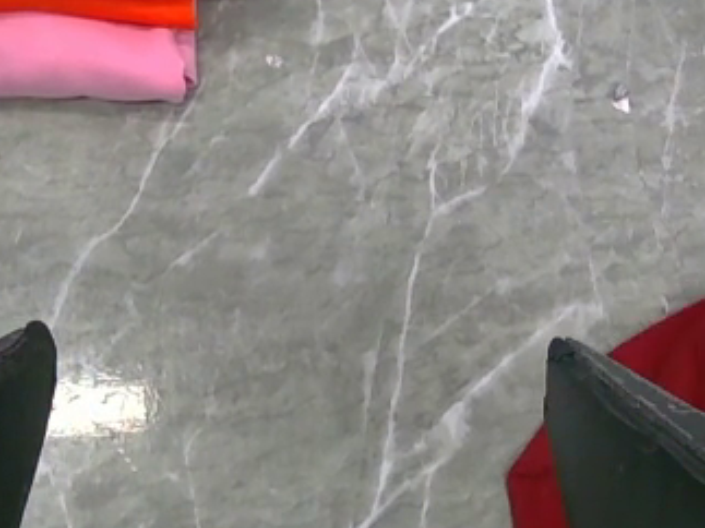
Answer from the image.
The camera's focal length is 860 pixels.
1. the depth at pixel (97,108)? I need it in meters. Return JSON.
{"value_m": 0.363}
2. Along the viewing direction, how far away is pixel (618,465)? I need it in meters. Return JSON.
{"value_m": 0.112}
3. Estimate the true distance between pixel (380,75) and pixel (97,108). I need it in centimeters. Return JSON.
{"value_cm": 13.1}
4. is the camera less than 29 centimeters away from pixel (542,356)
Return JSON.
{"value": false}
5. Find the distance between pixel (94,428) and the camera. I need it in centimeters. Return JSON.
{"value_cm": 32.7}
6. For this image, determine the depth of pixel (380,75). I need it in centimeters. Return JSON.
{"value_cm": 40.1}
